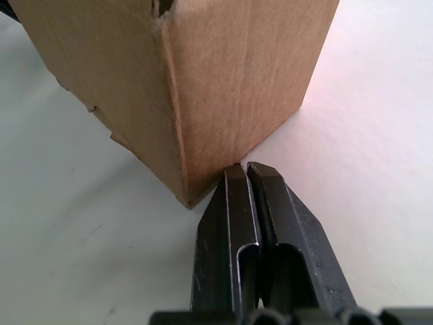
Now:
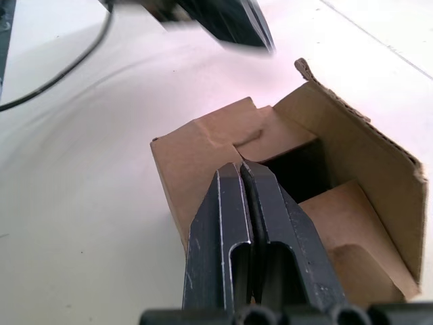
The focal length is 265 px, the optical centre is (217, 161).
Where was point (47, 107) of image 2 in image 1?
out of view
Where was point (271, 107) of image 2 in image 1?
out of view
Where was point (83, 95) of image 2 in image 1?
out of view
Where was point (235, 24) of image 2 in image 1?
out of view
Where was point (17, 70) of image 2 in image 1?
out of view
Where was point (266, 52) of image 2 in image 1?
out of view
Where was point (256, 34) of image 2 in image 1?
out of view
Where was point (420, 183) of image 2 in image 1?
on the gripper
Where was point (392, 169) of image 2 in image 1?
on the gripper
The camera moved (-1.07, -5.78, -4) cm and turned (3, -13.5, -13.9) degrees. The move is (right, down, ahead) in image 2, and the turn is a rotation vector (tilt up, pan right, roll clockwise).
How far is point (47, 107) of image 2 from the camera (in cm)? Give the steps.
In image 1: out of view, so can't triangulate
Depth ≈ 25.0 cm
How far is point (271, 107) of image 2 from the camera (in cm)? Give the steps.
In image 1: out of view, so can't triangulate
Depth ≈ 13.4 cm
